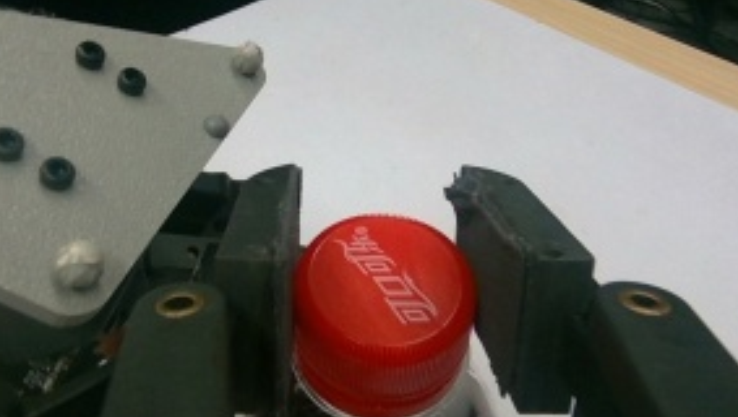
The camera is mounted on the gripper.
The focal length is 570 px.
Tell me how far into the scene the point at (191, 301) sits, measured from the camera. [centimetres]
That's 6.8 cm.
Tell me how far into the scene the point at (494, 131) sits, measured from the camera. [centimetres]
Somewhere near 39.9 cm.
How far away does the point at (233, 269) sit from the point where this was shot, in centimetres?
Close to 7.1 cm.
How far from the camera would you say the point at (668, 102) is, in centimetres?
42.7 cm.
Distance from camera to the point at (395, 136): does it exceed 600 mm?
No
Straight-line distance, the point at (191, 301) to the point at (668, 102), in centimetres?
Around 44.2 cm.
